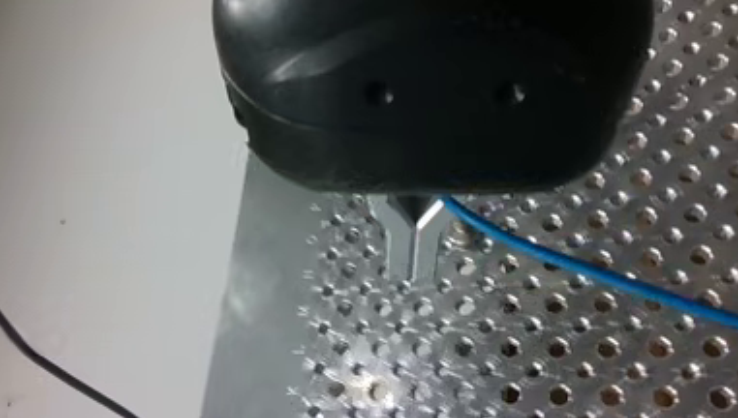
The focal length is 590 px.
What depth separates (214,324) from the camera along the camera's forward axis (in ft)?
1.07

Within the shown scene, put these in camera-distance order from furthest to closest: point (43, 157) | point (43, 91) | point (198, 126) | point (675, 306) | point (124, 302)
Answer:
point (43, 91), point (43, 157), point (198, 126), point (124, 302), point (675, 306)

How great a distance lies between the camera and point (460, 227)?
0.972ft

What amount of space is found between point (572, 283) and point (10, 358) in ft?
1.09

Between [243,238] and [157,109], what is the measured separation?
5.65 inches

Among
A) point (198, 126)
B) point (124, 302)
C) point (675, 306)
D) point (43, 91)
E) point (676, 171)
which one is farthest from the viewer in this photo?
point (43, 91)

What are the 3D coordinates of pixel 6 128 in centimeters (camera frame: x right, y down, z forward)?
(-28.2, -6.2, 46.2)

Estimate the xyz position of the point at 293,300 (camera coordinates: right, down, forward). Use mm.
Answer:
(-40, 49, 309)

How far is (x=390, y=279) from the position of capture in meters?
0.30

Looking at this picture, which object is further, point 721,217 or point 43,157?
point 43,157

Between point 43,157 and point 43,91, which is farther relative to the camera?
point 43,91

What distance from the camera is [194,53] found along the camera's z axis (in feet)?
1.42

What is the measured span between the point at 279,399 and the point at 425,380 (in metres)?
0.07

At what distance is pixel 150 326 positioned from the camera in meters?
0.34

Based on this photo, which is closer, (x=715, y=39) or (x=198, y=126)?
(x=715, y=39)

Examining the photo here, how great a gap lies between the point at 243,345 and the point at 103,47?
293 millimetres

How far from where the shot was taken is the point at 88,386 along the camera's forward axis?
0.34 metres

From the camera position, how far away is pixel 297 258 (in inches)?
12.60

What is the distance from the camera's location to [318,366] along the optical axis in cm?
29.0

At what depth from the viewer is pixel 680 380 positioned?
23.9 cm

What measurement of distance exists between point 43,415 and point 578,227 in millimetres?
313

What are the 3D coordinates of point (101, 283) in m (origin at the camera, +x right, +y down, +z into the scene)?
(-0.167, 0.047, 0.368)

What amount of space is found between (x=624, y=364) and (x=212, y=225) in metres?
0.24
